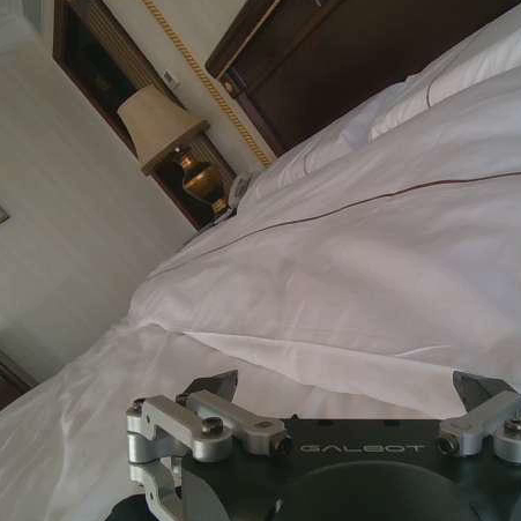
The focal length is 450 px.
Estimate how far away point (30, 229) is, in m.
3.064
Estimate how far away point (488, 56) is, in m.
0.753
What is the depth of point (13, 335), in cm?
297.4
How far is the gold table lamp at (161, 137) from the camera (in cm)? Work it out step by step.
Real size ~ 59.2 cm
Edges: (118, 108), (219, 177)
Apparent size = sqrt((219 - 118)**2 + (177 - 108)**2) = 122 px
Depth = focal length * real size / apparent size = 450 * 59.2 / 122 = 218.4 cm
